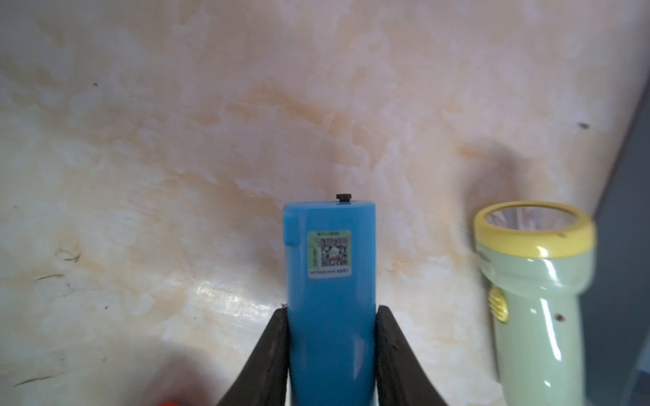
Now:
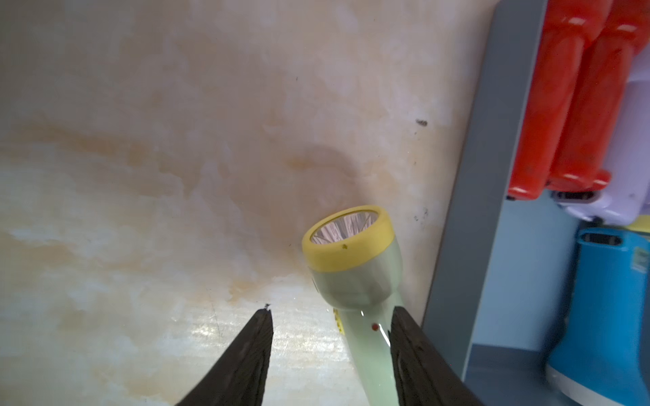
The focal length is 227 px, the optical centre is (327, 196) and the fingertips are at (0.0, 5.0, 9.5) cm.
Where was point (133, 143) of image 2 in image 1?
[336, 114]
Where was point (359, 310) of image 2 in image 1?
[541, 299]
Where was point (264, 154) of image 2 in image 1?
[439, 138]
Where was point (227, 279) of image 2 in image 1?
[391, 252]
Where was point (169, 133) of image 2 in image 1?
[366, 107]
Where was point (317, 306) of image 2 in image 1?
[462, 291]
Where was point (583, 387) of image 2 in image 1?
out of view
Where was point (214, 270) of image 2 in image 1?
[382, 241]
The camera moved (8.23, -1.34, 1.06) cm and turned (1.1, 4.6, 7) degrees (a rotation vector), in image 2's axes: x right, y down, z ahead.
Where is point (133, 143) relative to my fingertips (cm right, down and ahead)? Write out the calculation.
In image 1: (336, 114)
Lens distortion: small
With the camera's turn undone = (336, 114) rotated by (-1.1, -4.6, -7) degrees = (308, 119)
Disparity in x = 308 - 133 = 175 px
Pixels from centre = 308 - 327 = -19 px
Depth = (focal length · move right - pixels from centre · move ahead) / disparity = (227 · 8.23 - (-19) · 1.06) / 175 = (1868.21 - (-20.14)) / 175 = 1888.35 / 175 = 10.8 cm
Right of the camera ≈ -9.2 cm
Down from the camera ≈ -2.3 cm
From the fingertips = (right, down, depth) - fingertips = (-9.2, -2.3, 10.8) - (0.0, 5.0, 9.5) = (-9.2, -7.3, 1.3) cm
Between the fingers? no
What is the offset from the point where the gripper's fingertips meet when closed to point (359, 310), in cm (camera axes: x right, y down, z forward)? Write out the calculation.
In image 1: (541, 299)
Lens distortion: small
With the camera's turn undone = (541, 299) rotated by (-1.1, -4.6, -7) degrees = (521, 273)
Disparity in x = 521 - 359 = 162 px
Pixels from centre = 521 - 327 = 194 px
Depth = (focal length · move right - pixels from centre · move ahead) / disparity = (227 · 8.23 - 194 · 1.06) / 162 = (1868.21 - 205.64) / 162 = 1662.57 / 162 = 10.3 cm
Right of the camera ≈ 1.5 cm
Down from the camera ≈ 4.8 cm
From the fingertips = (right, down, depth) - fingertips = (1.5, 4.8, 10.3) - (0.0, 5.0, 9.5) = (1.5, -0.2, 0.8) cm
Between the fingers? maybe
